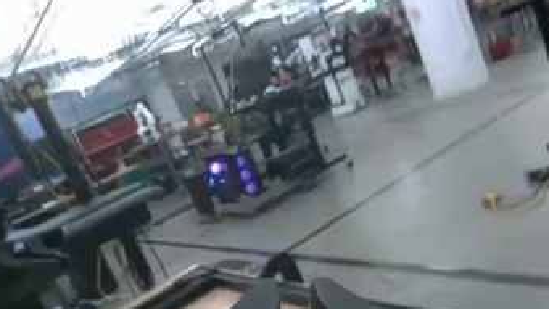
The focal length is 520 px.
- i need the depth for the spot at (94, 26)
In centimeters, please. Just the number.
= 556.3
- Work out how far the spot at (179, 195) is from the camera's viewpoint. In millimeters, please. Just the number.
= 5930
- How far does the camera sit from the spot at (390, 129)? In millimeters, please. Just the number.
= 5731
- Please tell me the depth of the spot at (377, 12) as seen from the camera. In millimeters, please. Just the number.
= 6236
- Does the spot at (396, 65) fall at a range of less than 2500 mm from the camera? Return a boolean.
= False
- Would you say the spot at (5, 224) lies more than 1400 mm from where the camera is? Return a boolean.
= False
